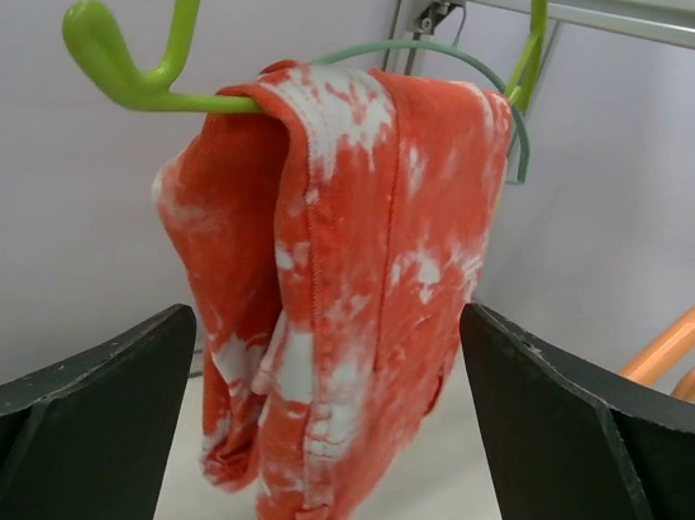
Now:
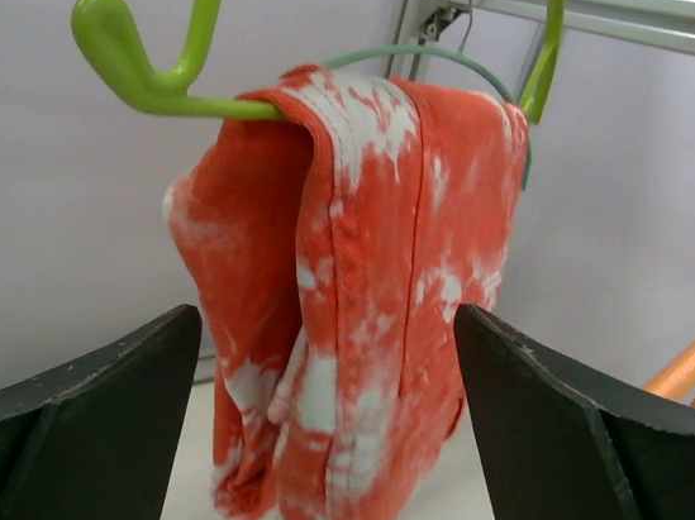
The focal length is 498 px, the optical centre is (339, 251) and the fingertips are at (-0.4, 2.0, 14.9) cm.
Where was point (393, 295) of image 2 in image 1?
[368, 276]
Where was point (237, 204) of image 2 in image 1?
[221, 190]
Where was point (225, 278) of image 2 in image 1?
[211, 259]
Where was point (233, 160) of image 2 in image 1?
[217, 149]
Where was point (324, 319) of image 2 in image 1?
[301, 297]
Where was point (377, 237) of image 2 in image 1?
[352, 222]
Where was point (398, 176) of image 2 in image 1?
[372, 165]
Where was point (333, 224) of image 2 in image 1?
[309, 210]
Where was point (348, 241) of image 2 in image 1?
[323, 226]
